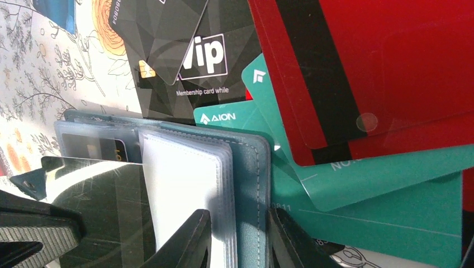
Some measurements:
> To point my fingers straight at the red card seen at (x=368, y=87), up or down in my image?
For pointing at the red card seen at (x=368, y=87), the required shift in the wrist image is up.
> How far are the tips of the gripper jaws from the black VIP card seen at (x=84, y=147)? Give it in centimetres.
Measured at the fingertips, my distance to the black VIP card seen at (x=84, y=147) is 11.1 centimetres.
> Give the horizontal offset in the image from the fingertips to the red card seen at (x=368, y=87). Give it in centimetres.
The lateral offset of the red card seen at (x=368, y=87) from the gripper fingertips is 3.2 centimetres right.
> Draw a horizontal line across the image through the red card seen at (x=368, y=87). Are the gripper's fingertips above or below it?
The gripper's fingertips appear below the red card seen at (x=368, y=87) in the image.
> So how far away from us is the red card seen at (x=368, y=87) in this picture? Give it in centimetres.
The camera sees the red card seen at (x=368, y=87) at a depth of 6.1 centimetres.
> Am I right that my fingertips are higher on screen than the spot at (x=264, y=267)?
Yes.
